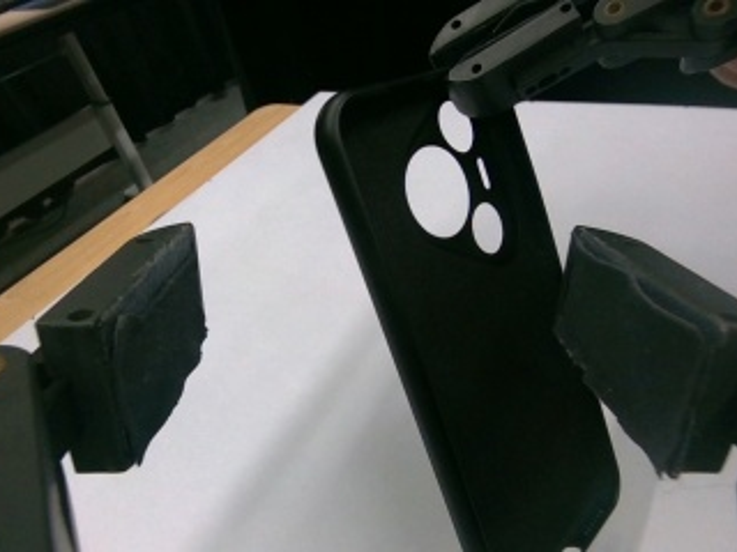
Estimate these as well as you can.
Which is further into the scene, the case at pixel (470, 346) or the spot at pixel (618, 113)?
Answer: Of the pair the case at pixel (470, 346) and the spot at pixel (618, 113), the one farther out is the spot at pixel (618, 113).
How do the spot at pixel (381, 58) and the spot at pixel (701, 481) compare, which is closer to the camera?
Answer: The nearer to the camera, of the spot at pixel (381, 58) and the spot at pixel (701, 481), is the spot at pixel (701, 481).
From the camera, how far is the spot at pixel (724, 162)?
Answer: The z-distance from the camera to the spot at pixel (724, 162) is 0.37 metres.
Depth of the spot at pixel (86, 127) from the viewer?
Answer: Looking through the camera, the spot at pixel (86, 127) is about 1.63 metres away.
